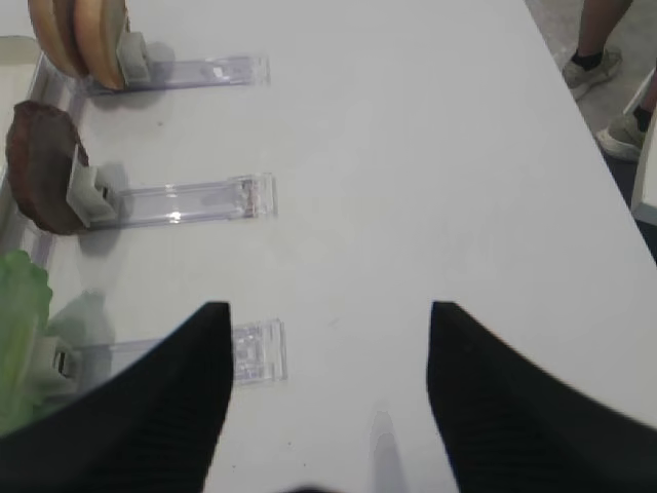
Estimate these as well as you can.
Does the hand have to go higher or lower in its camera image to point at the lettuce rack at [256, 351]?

down

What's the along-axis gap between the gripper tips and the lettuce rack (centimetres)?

17.1

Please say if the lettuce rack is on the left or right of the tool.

left

